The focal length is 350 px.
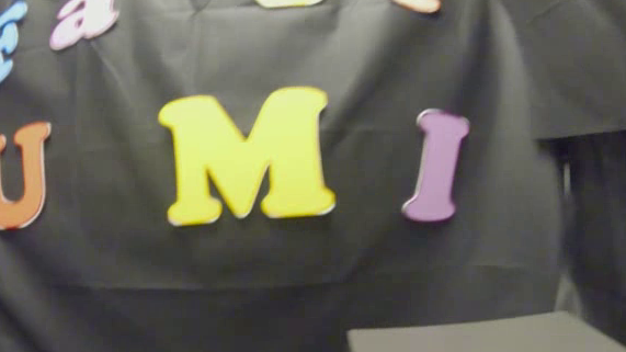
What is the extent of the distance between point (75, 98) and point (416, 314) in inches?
42.89

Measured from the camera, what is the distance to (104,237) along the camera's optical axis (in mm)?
741

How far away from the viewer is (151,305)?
750 mm

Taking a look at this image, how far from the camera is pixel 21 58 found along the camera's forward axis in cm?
70.6

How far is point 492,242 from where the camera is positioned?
812 millimetres

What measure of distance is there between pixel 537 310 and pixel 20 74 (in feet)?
5.265

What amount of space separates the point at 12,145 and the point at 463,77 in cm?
121.4

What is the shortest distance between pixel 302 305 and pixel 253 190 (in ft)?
1.098

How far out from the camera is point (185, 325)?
758 millimetres

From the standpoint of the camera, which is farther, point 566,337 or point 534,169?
point 534,169

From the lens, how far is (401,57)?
2.659 feet

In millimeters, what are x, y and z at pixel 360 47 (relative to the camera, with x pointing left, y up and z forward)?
(-117, 360, 797)

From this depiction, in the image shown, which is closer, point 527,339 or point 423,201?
point 527,339

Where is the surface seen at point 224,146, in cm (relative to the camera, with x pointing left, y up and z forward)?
(19.3, 7.9, 76.5)

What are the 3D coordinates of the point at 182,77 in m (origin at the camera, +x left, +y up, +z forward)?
(0.291, 0.276, 0.756)

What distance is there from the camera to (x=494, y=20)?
32.43 inches

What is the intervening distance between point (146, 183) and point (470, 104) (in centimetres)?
82.3

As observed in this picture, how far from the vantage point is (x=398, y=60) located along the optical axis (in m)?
0.809

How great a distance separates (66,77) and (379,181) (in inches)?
33.72

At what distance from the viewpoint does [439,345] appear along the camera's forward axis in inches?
15.12

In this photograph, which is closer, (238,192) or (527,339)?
(527,339)
